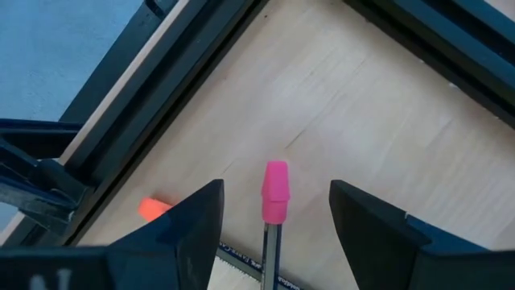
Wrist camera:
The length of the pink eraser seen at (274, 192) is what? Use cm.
2.6
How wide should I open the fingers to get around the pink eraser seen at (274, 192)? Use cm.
1.2
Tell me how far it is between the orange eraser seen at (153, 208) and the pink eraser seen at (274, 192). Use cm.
6.3
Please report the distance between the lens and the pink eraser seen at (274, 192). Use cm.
10.8
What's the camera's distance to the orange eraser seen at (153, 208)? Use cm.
12.8
